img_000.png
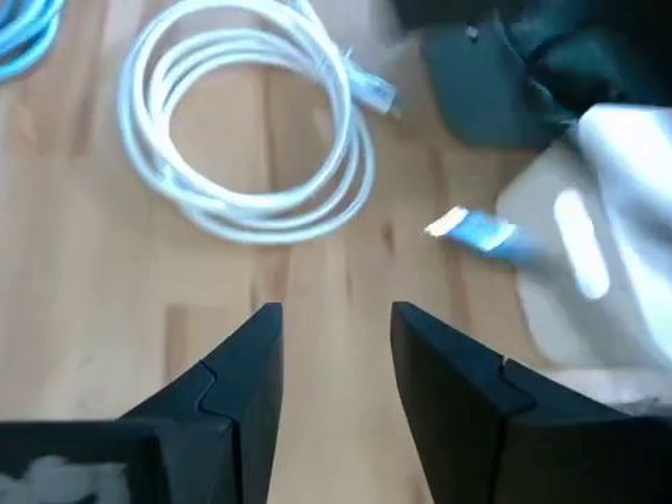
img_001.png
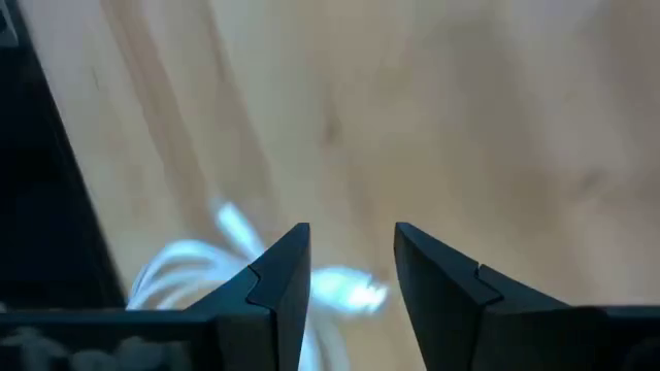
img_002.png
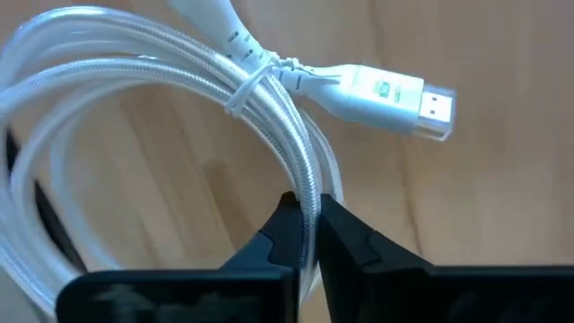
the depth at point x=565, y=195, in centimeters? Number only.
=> 11.8
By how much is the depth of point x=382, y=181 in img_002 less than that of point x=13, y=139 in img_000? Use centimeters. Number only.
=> 9.5
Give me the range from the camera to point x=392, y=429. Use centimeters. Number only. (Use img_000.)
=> 24.1
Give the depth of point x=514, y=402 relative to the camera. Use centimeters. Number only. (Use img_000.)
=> 6.3
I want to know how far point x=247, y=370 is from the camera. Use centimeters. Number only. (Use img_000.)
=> 7.0
